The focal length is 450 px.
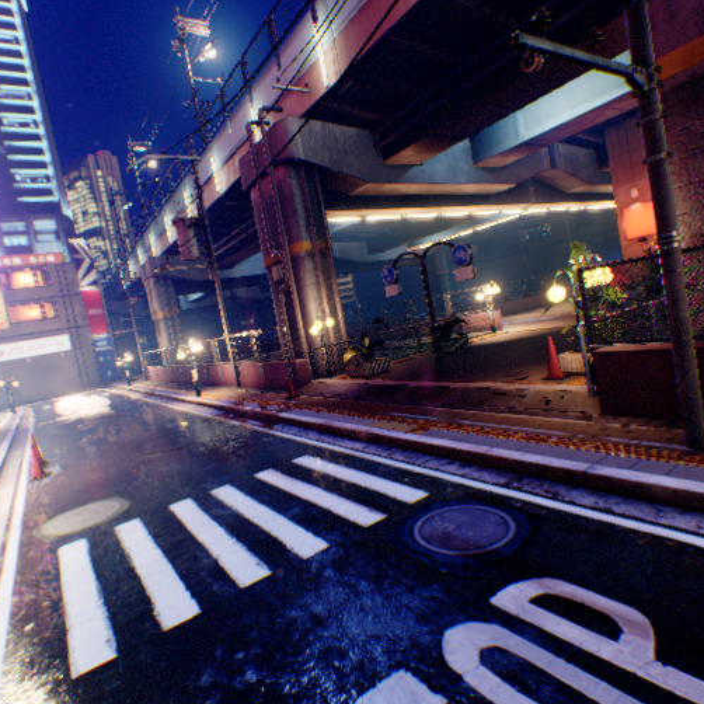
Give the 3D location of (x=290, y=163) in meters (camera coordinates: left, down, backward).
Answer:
(2.20, -6.69, -15.70)

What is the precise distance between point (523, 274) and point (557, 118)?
132 ft

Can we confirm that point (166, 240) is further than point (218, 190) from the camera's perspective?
Yes

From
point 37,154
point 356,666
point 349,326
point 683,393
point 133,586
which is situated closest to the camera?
point 356,666

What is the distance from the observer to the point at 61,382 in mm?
39317

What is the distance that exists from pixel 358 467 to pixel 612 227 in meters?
50.9

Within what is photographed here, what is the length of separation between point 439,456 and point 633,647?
13.4ft

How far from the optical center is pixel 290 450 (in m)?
8.87

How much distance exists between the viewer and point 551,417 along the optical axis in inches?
293

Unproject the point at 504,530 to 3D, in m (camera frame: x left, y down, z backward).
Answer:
(-1.52, 1.81, -4.67)

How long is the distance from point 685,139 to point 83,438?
17104mm

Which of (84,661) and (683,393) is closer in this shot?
(84,661)

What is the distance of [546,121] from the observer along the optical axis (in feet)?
58.5

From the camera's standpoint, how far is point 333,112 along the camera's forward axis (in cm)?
1613

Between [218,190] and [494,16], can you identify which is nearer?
[494,16]

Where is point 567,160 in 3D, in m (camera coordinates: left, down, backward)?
(-11.82, -10.63, -25.45)

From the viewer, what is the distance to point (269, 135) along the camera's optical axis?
1581cm

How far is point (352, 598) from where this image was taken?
13.0 ft

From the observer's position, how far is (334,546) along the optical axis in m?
4.90

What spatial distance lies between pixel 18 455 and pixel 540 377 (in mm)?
15222

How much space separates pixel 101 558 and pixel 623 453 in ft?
21.3

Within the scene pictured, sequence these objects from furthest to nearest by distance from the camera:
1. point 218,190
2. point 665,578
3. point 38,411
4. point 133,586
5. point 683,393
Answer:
point 38,411 > point 218,190 > point 683,393 > point 133,586 > point 665,578

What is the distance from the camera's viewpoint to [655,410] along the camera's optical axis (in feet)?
21.0
